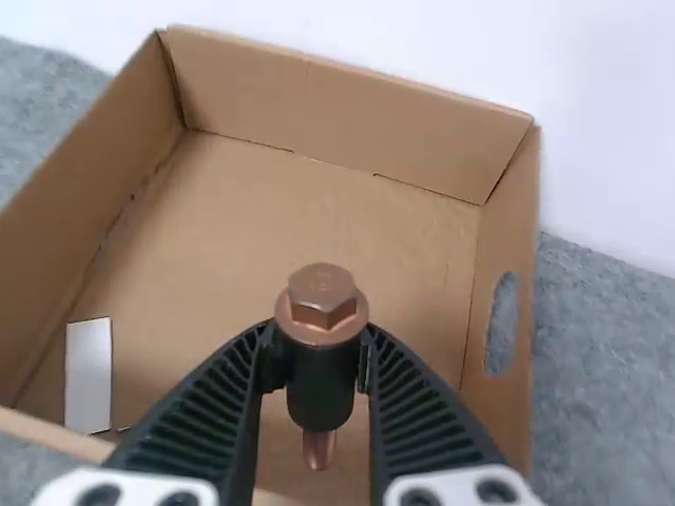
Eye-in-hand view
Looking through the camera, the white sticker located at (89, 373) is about 21.3 cm away.
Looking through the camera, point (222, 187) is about 27.6 cm away.
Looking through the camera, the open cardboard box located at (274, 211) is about 27.3 cm away.
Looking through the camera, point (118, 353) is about 22.0 cm away.
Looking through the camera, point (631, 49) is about 20.5 cm away.
